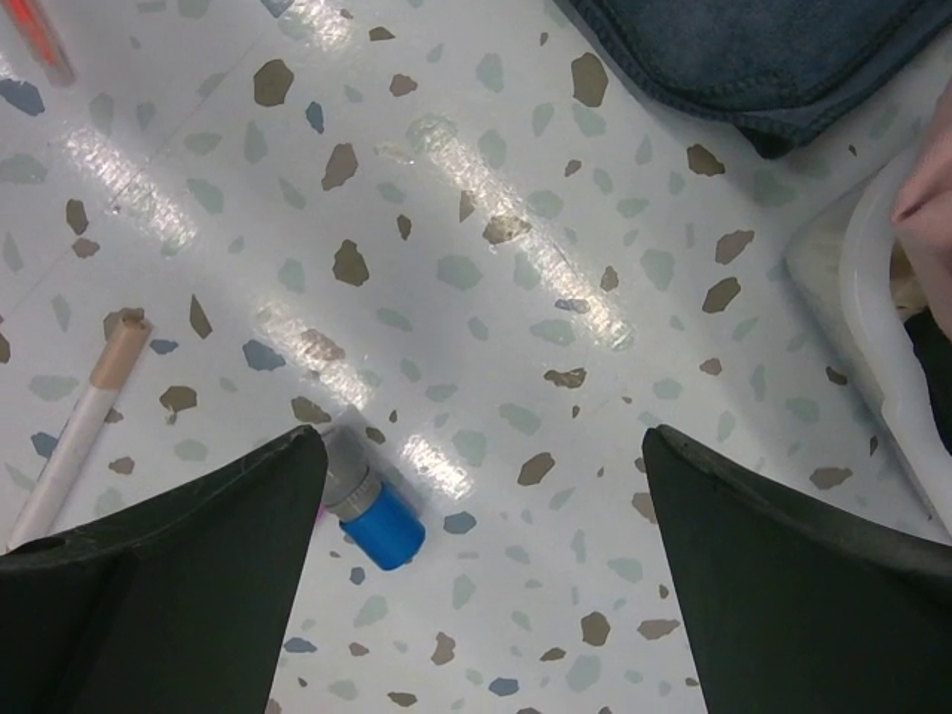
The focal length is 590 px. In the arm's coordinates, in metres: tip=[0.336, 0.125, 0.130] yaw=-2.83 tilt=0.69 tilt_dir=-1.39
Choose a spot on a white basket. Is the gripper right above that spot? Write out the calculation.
White basket: pixel (854, 238)
Spot straight below the gripper: (456, 355)
Offset right in the picture ≈ 0.106 m
Offset up in the picture ≈ 0.051 m
Picture right, in the arm's axes = (cos(yaw), sin(yaw)) = (cos(-2.83), sin(-2.83)) = (-0.952, -0.307)
Picture up, in the arm's axes = (-sin(yaw), cos(yaw)) = (0.307, -0.952)
Move = offset right * picture right + offset up * picture up = 0.106 * (-0.952, -0.307) + 0.051 * (0.307, -0.952) = (-0.085, -0.081) m
New position = tip + move = (0.336, 0.125) + (-0.085, -0.081) = (0.251, 0.044) m
Length of the move = sqrt((-0.085)^2 + (-0.081)^2) = 0.117 m
Lined up (within 0.02 m)? 0.117 >= 0.02, so no
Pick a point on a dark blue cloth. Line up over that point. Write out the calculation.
Dark blue cloth: pixel (775, 67)
Spot straight below the gripper: (456, 355)
Offset right in the picture ≈ 0.132 m
Offset up in the picture ≈ 0.122 m
Picture right, in the arm's axes = (cos(yaw), sin(yaw)) = (cos(-2.83), sin(-2.83)) = (-0.952, -0.307)
Picture up, in the arm's axes = (-sin(yaw), cos(yaw)) = (0.307, -0.952)
Move = offset right * picture right + offset up * picture up = 0.132 * (-0.952, -0.307) + 0.122 * (0.307, -0.952) = (-0.088, -0.157) m
New position = tip + move = (0.336, 0.125) + (-0.088, -0.157) = (0.248, -0.032) m
Length of the move = sqrt((-0.088)^2 + (-0.157)^2) = 0.180 m
Lined up to begin with (within 0.02 m)? 0.180 >= 0.02, so no
